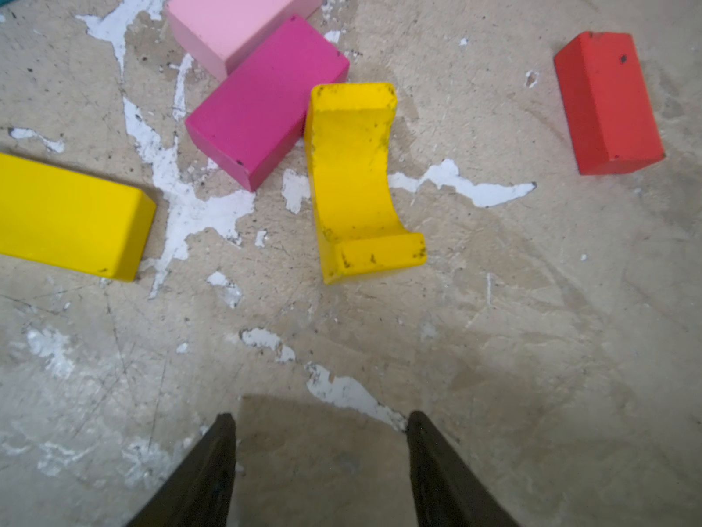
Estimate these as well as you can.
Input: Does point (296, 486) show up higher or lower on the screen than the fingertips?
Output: Lower
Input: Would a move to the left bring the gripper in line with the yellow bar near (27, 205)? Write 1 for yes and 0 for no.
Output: 1
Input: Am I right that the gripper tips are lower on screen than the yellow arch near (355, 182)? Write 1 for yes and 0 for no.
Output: 1
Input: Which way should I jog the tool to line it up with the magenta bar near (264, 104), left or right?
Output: Left
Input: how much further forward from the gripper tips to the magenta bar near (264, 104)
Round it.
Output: 6 cm
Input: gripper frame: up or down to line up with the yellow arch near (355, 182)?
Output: Up
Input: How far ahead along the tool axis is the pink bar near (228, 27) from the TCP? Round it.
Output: 7 cm
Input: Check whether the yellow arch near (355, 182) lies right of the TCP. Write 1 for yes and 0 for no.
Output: 1
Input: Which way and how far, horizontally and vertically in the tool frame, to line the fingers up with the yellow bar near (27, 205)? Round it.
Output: 9 cm to the left, 6 cm up
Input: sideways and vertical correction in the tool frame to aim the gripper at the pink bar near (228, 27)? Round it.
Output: 3 cm to the left, 11 cm up
